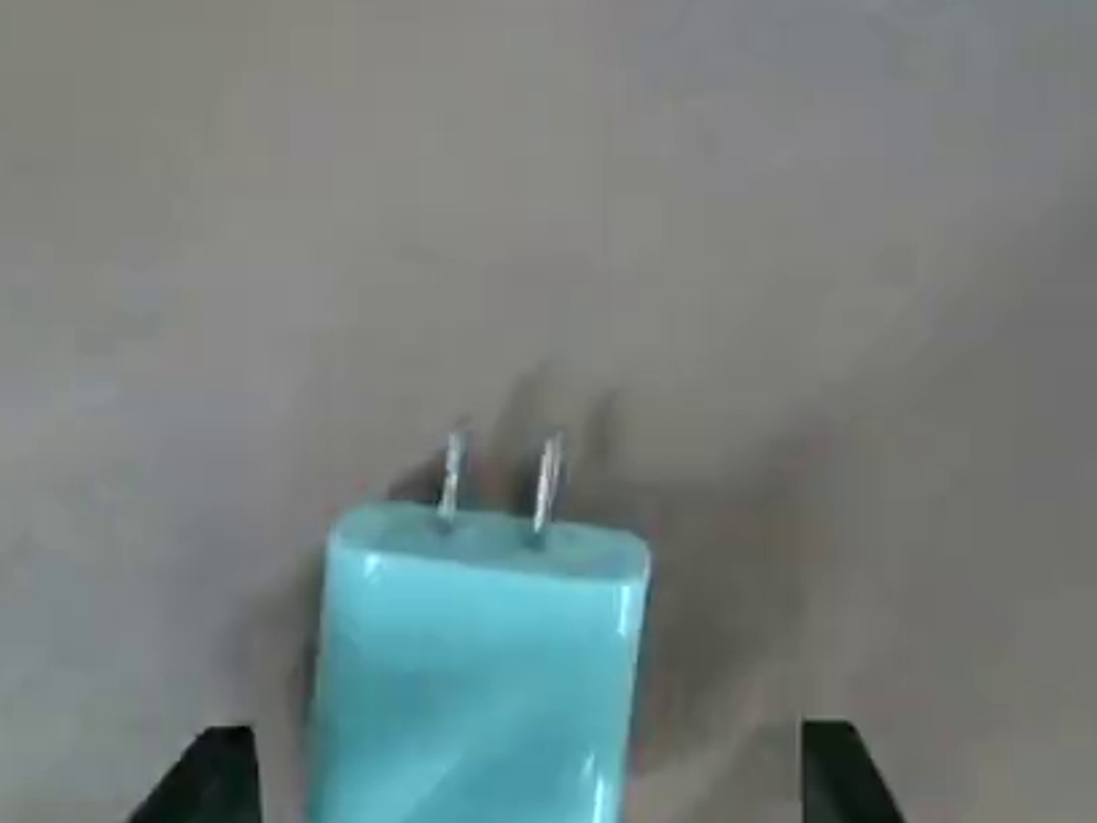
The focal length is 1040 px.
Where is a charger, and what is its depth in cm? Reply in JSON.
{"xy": [479, 628], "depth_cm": 12.8}
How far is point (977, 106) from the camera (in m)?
0.147
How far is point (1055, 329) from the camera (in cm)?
15.0
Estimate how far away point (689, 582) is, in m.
0.156
